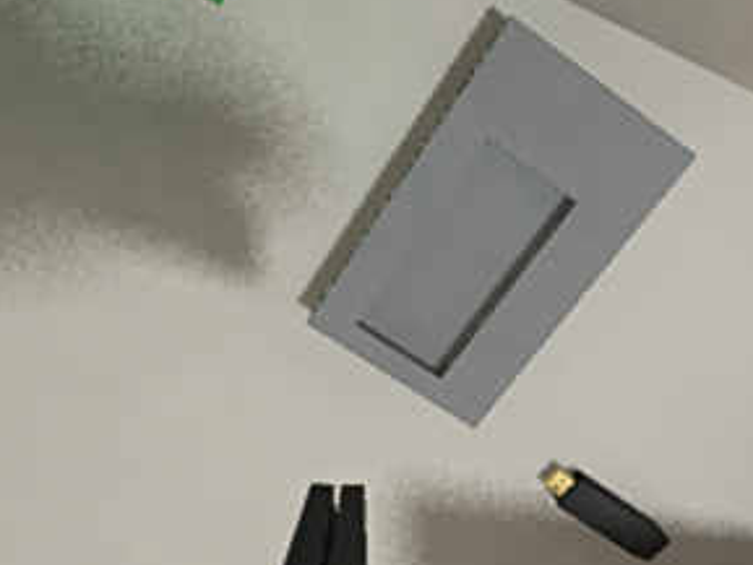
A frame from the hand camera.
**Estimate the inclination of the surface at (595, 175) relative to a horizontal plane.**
Approx. 0 deg

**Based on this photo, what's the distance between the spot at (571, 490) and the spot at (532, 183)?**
Approx. 99 millimeters

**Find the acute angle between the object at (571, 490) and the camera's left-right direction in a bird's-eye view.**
Approx. 35 deg

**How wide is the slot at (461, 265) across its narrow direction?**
Approx. 30 millimeters

